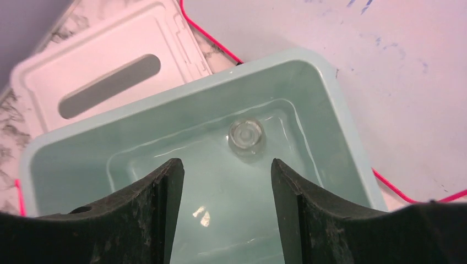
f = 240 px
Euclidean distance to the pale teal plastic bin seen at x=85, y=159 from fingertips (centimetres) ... 20.4
